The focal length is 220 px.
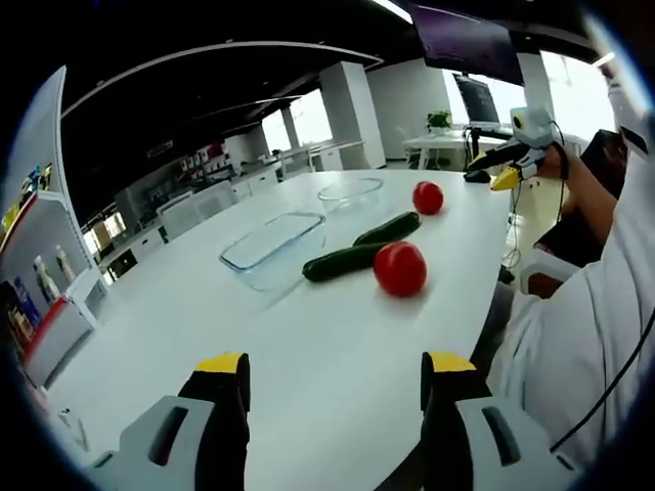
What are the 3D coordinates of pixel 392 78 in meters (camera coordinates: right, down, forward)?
(1.310, -3.844, 3.626)

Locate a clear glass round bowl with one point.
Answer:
(350,192)

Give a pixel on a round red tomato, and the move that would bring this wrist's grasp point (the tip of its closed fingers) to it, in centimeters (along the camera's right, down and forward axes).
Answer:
[399, 268], offset (7.7, -2.8, 11.5)

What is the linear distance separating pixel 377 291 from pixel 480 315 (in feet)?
0.457

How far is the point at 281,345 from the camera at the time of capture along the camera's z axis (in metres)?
0.236

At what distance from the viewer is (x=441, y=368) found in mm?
80

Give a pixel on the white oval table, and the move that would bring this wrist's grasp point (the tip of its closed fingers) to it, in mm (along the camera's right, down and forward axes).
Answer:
(307, 358), offset (-27, 69, 89)

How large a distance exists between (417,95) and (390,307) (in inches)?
196.65

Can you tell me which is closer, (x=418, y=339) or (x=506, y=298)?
(x=418, y=339)

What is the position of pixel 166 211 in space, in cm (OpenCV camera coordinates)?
(-92.0, -20.4, 90.7)

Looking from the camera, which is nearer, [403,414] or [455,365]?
[455,365]

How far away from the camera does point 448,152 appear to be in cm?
225.8

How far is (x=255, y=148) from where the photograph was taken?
19.772ft

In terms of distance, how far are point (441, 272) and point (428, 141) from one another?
2095 mm

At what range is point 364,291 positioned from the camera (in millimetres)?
288

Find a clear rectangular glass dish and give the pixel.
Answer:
(272,242)

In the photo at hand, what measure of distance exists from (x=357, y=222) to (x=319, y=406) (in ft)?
1.266

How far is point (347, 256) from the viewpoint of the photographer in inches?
12.70

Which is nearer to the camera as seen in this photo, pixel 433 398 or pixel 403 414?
pixel 433 398

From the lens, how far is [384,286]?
9.99 inches

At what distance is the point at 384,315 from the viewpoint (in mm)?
242
